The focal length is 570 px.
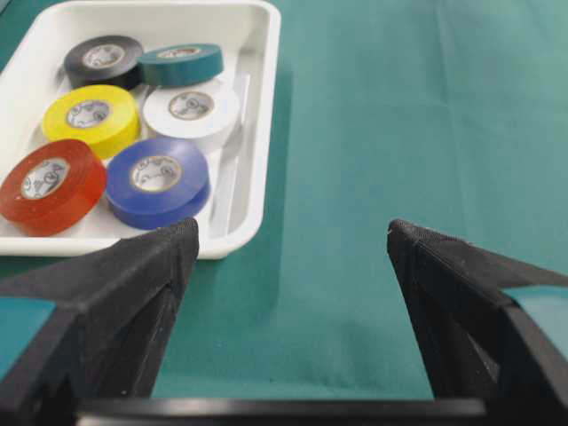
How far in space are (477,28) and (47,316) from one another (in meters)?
0.56

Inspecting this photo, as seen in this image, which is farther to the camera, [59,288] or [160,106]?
[160,106]

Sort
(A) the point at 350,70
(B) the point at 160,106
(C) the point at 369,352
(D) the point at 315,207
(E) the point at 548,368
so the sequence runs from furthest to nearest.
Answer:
1. (A) the point at 350,70
2. (B) the point at 160,106
3. (D) the point at 315,207
4. (C) the point at 369,352
5. (E) the point at 548,368

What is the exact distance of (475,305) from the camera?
0.352 ft

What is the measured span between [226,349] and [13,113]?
27.3 cm

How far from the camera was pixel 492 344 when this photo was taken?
0.10m

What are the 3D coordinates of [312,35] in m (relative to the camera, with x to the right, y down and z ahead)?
(0.038, -0.173, 0.563)

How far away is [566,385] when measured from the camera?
3.17 inches

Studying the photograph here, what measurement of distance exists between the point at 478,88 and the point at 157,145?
11.19 inches

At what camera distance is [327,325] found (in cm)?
34.7

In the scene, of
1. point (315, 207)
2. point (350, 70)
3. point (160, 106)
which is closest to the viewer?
point (315, 207)

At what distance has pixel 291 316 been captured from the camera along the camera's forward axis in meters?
0.35

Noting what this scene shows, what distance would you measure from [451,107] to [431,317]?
381 mm

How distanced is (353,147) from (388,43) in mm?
156

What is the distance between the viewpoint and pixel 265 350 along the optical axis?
0.34 metres

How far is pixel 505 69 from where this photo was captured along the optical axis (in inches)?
20.26

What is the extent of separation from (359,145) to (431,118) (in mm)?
70

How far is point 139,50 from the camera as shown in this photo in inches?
20.13

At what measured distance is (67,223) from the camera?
0.39m

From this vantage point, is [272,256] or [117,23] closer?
[272,256]

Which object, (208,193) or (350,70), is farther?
(350,70)

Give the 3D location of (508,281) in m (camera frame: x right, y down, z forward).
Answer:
(0.044, 0.014, 0.105)

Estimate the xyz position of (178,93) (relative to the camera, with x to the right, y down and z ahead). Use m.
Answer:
(-0.080, -0.096, 0.469)
